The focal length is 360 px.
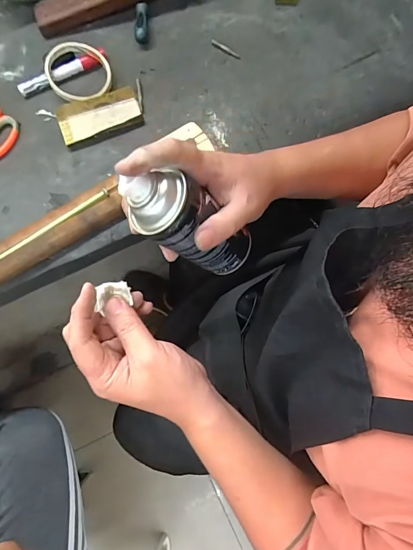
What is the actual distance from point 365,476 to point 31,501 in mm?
517

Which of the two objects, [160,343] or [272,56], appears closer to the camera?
[160,343]

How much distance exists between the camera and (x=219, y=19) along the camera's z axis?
1.901 feet

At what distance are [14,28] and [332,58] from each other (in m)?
0.483

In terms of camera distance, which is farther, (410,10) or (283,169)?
(410,10)

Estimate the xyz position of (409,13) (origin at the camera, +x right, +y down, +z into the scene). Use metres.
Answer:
(0.319, -0.407, 0.580)

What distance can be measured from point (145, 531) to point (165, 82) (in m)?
1.194

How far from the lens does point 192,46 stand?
573mm

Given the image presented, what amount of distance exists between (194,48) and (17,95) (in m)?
0.269

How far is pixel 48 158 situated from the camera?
51.0 cm

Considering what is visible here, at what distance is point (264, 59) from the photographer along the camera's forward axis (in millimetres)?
551

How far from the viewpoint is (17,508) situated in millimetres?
525

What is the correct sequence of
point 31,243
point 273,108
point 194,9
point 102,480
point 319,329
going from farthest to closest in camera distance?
1. point 102,480
2. point 194,9
3. point 273,108
4. point 31,243
5. point 319,329

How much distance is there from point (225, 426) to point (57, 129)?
1.495ft

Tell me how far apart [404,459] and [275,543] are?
0.195 metres

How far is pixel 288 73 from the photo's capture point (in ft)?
1.790

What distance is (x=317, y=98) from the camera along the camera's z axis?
537mm

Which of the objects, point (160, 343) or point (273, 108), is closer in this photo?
point (160, 343)

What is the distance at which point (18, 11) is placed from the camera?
580 millimetres

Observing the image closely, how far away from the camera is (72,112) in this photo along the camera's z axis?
522mm

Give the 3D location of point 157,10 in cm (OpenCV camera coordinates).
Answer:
(-7.6, -41.0, 59.3)

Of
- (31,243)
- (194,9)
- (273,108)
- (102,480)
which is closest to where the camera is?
(31,243)

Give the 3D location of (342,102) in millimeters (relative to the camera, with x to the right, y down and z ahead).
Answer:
(200, -250, 535)
